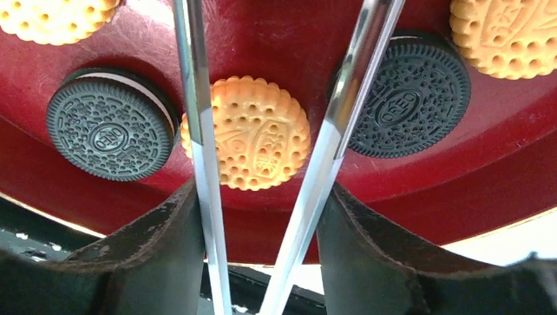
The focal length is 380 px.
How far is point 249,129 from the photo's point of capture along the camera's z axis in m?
0.13

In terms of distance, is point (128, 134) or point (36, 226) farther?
point (36, 226)

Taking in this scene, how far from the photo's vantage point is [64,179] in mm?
150

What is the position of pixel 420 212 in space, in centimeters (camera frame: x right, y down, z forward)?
(6.0, 2.3, 16.2)

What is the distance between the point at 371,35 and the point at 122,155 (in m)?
0.10

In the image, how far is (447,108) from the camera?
12.4 cm

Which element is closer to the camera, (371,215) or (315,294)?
(371,215)

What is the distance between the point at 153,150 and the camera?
137mm

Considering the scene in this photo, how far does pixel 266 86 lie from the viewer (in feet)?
0.42

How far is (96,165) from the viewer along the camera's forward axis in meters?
0.14

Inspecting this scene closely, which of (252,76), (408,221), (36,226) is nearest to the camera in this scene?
(252,76)

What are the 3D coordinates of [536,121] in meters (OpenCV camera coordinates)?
(0.097, -0.014, 0.143)

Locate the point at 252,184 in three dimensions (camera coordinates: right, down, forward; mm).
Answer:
(-11, 10, 148)

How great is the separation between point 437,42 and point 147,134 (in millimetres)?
101

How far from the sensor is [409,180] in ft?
0.53

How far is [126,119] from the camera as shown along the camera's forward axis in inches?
5.02

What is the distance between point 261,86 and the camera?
0.13 m

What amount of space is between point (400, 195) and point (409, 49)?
76 millimetres

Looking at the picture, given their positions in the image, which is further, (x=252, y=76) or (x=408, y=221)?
(x=408, y=221)

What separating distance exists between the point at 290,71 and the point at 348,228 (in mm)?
61

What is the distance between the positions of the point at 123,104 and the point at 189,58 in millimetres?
52

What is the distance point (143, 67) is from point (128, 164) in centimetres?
3.8

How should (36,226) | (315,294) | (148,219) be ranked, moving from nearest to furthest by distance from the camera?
1. (148,219)
2. (36,226)
3. (315,294)
